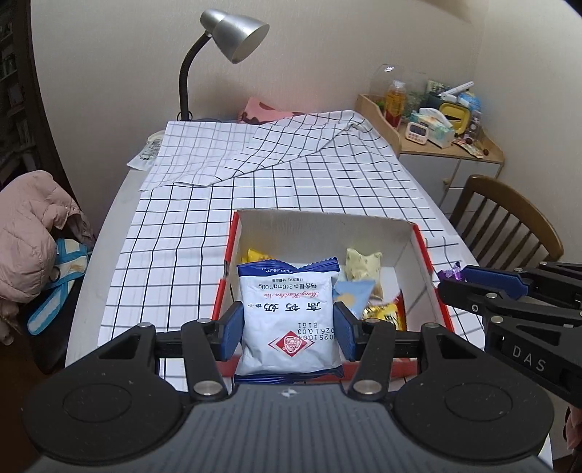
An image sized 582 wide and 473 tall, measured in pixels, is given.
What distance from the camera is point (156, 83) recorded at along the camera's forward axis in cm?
75.3

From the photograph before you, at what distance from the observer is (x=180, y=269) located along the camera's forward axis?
44.0 centimetres

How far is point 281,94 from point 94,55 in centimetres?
73.0

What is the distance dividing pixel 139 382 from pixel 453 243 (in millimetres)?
595

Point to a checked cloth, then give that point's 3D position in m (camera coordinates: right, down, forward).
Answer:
(291,182), at (0.007, -0.143, 0.636)

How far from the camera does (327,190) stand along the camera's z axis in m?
0.62

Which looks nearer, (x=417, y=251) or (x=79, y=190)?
(x=417, y=251)

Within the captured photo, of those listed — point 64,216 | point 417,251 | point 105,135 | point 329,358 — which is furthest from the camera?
point 105,135

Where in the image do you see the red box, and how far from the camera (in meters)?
(424,251), 0.361 meters

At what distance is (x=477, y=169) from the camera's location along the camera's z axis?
2.853 ft

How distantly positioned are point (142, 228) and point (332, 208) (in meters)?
0.41

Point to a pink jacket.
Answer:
(29, 226)

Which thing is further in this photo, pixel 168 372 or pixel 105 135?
pixel 105 135

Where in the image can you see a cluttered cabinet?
(437,124)

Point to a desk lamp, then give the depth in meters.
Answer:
[226,40], 0.513 meters

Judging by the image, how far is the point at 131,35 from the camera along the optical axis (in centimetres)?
59.5

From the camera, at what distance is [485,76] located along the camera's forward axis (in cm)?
82.4

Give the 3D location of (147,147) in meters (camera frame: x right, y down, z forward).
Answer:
(-0.436, -0.295, 0.724)

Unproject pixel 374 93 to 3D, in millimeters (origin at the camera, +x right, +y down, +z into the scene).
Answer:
(317, -546, 855)

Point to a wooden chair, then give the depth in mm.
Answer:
(511,210), 709 mm

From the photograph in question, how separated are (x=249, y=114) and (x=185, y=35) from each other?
0.38m

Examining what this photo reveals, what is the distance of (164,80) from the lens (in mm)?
754

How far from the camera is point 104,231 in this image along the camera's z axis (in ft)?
1.60
